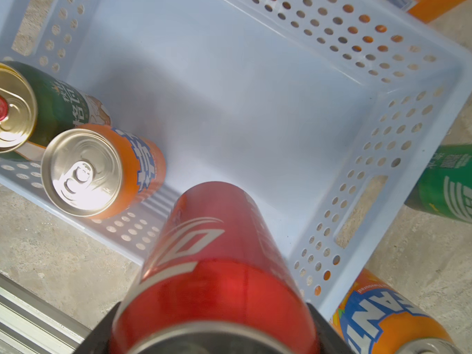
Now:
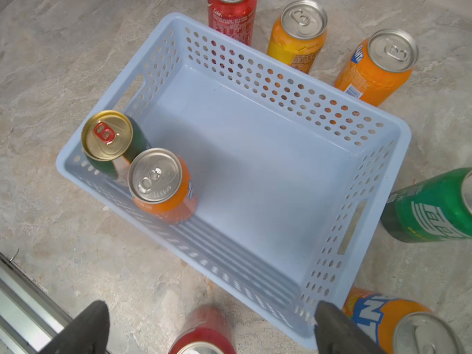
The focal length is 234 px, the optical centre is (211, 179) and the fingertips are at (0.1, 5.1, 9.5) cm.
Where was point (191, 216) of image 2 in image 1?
[160, 187]
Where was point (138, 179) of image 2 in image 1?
[58, 178]
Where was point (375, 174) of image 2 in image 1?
[405, 138]
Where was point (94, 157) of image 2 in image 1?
out of view
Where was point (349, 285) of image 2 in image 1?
[348, 286]
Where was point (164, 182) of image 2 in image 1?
[98, 182]
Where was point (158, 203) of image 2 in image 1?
[94, 214]
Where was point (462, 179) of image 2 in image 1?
out of view
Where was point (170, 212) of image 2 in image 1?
[118, 211]
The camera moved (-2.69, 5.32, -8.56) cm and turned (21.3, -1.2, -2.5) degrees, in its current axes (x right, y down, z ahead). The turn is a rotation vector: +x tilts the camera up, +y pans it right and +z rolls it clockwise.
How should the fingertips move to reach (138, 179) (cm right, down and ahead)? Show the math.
Match in image 1: (58, 178)
Lens distortion: small
Without the rotation = (58, 178) rotated by (-21.3, 1.2, 2.5) degrees = (54, 261)
Parallax in x = 54 - 138 = -84 px
Pixels from centre = 54 - 211 = -157 px
Depth = (focal length * move right - pixels from centre * move ahead) / parallax = (234 * (-2.69) - (-157) * (-8.56)) / (-84) = (-629.46 - 1343.92) / (-84) = -1973.38 / (-84) = 23.5 cm
Right of the camera = (x - centre x) * depth / focal length = (138 - 211) * 23.5 / 234 = -7.3 cm
Down from the camera = (y - centre y) * depth / focal length = (179 - 179) * 23.5 / 234 = 0.0 cm
Offset = (right, down, depth) - fingertips = (-7.3, 0.0, 23.5) - (0.1, 5.1, 9.5) = (-7.4, -5.1, 14.0) cm
Would the fingertips close on that exact spot? no
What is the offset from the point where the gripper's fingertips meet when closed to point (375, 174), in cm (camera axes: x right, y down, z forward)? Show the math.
Match in image 1: (405, 138)
Lens distortion: small
Without the rotation = (405, 138) rotated by (-21.3, 1.2, 2.5) degrees = (415, 235)
Parallax in y = 235 - 174 = 61 px
Pixels from centre = 235 - 179 = 56 px
Depth = (focal length * move down - pixels from centre * move ahead) / parallax = (234 * 5.32 - 56 * (-8.56)) / 61 = (1244.88 - (-479.36)) / 61 = 1724.24 / 61 = 28.3 cm
Right of the camera = (x - centre x) * depth / focal length = (375 - 211) * 28.3 / 234 = 19.8 cm
Down from the camera = (y - centre y) * depth / focal length = (174 - 179) * 28.3 / 234 = -0.6 cm
Offset = (right, down, depth) - fingertips = (19.8, -0.6, 28.3) - (0.1, 5.1, 9.5) = (19.7, -5.7, 18.8) cm
Would the fingertips close on that exact spot? no
